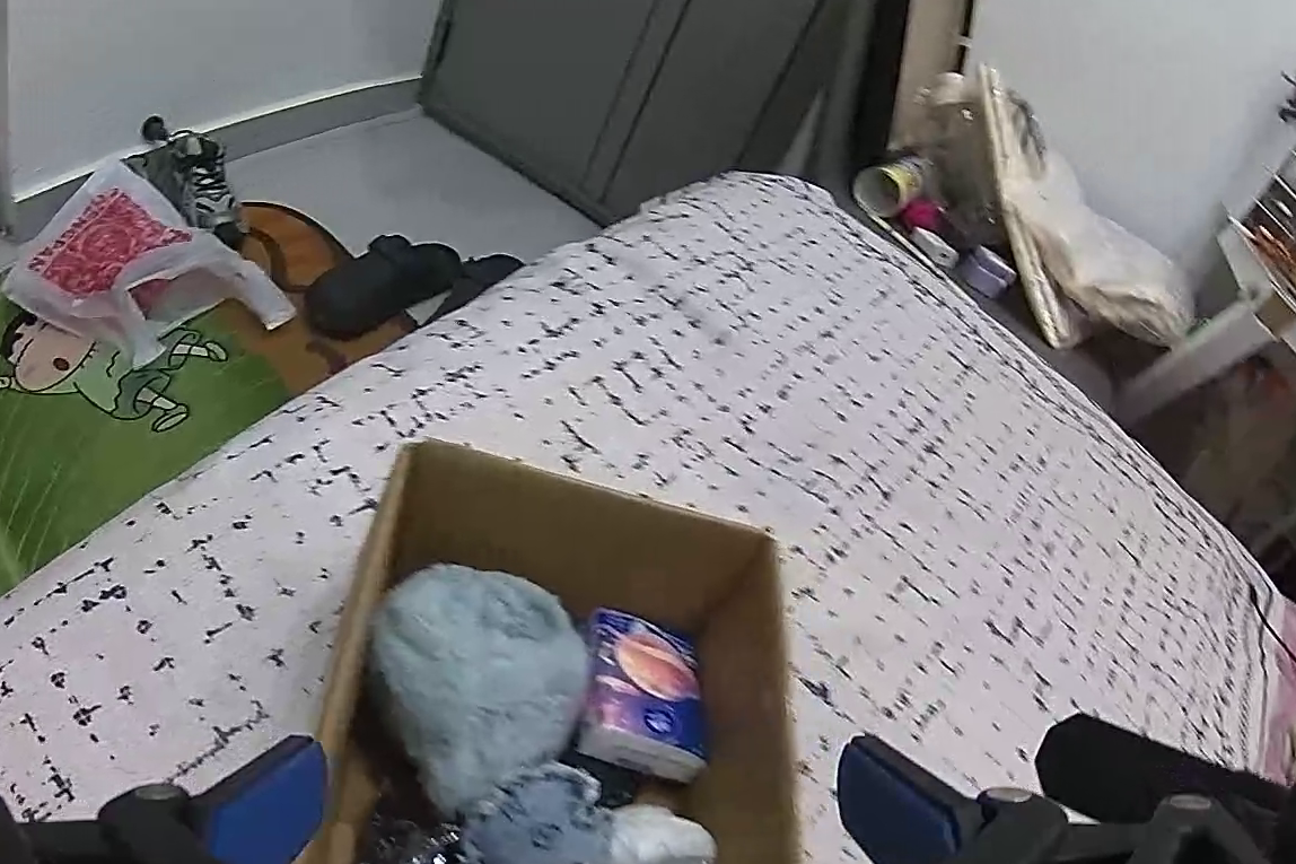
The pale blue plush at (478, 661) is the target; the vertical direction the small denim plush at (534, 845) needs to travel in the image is up.
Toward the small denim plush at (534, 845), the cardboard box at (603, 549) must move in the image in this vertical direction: down.
